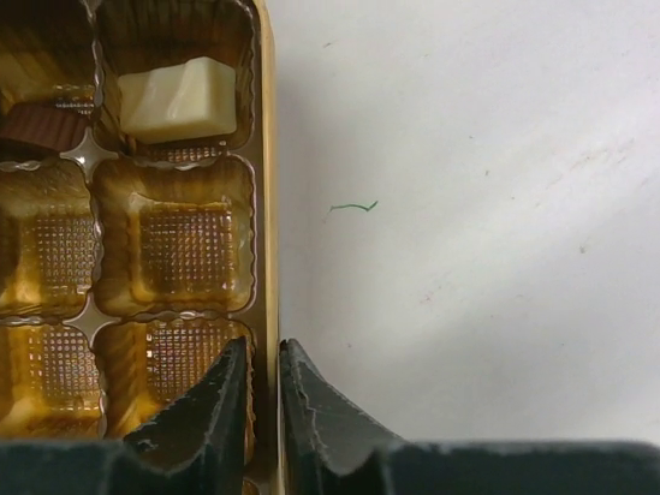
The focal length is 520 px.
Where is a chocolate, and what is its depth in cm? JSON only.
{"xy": [42, 129], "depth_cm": 15.2}
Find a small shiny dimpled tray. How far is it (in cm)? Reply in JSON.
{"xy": [106, 273], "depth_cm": 14.6}
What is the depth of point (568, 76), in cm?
18.3
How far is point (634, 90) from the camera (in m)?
0.183
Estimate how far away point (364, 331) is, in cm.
18.9
